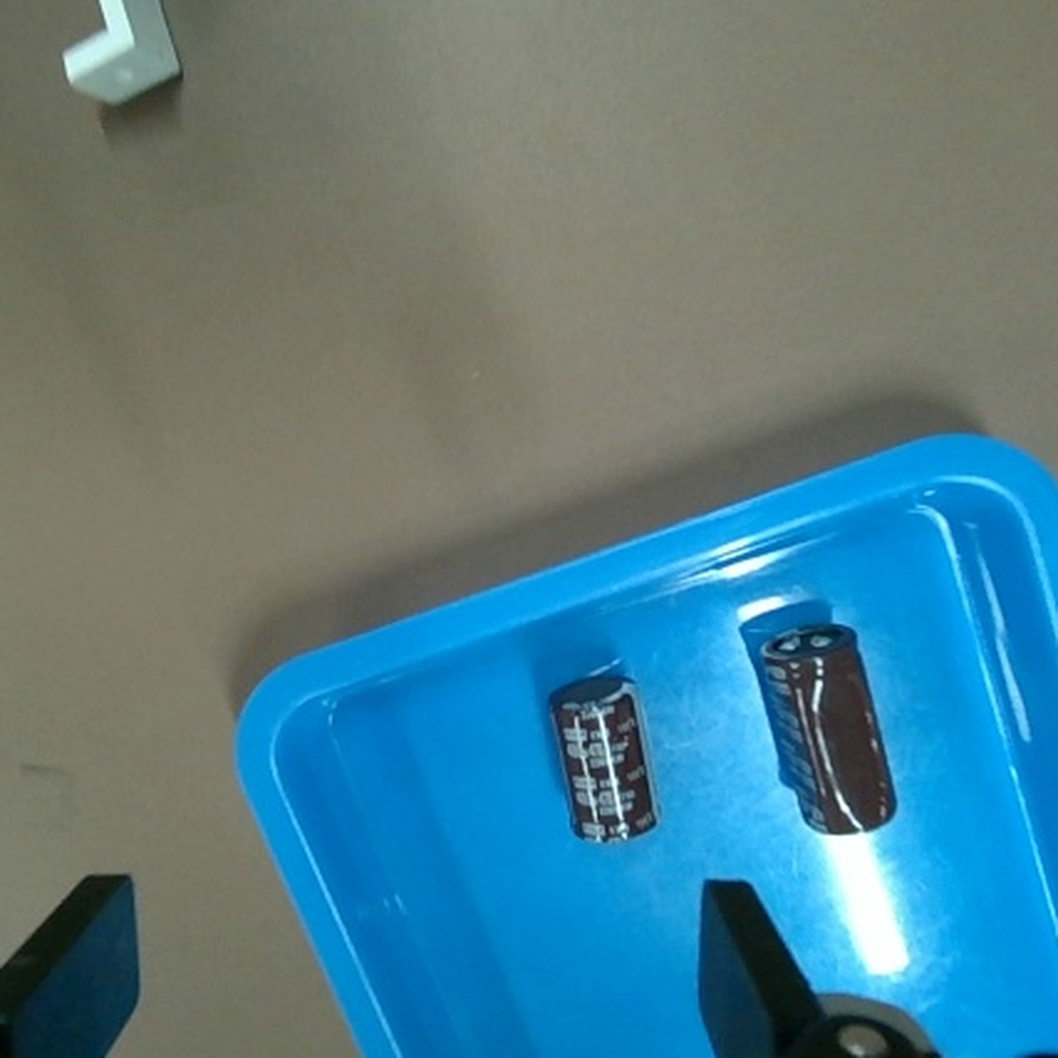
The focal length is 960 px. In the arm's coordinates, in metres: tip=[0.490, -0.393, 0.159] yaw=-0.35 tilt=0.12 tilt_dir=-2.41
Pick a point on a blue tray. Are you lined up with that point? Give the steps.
Blue tray: pixel (511, 960)
Going straight down, the gripper lands at: (475, 658)
Gap right in the image ≈ 0.010 m
Gap up in the image ≈ -0.115 m
Image right, in the arm's axes = (cos(yaw), sin(yaw)) = (cos(-0.35), sin(-0.35)) = (0.939, -0.343)
Image up, in the arm's axes = (-sin(yaw), cos(yaw)) = (0.343, 0.939)
Move = gap right × image right + gap up × image up = 0.010 × (0.939, -0.343) + (-0.115) × (0.343, 0.939) = (-0.030, -0.111) m
New position = tip + move = (0.490, -0.393) + (-0.030, -0.111) = (0.460, -0.504) m
Length of the move = √((-0.030)² + (-0.111)²) = 0.115 m
Lined up (within 0.02 m)? 0.115 ≥ 0.02, so no
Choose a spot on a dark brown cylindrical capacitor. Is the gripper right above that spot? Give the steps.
Dark brown cylindrical capacitor: pixel (826, 719)
Going straight down, the gripper lands at: (475, 658)
Gap right in the image ≈ 0.109 m
Gap up in the image ≈ -0.012 m
Image right, in the arm's axes = (cos(yaw), sin(yaw)) = (cos(-0.35), sin(-0.35)) = (0.939, -0.343)
Image up, in the arm's axes = (-sin(yaw), cos(yaw)) = (0.343, 0.939)
Move = gap right × image right + gap up × image up = 0.109 × (0.939, -0.343) + (-0.012) × (0.343, 0.939) = (0.098, -0.049) m
New position = tip + move = (0.490, -0.393) + (0.098, -0.049) = (0.588, -0.442) m
Length of the move = √(0.098² + (-0.049)²) = 0.110 m
Lined up (within 0.02 m)? 0.110 ≥ 0.02, so no
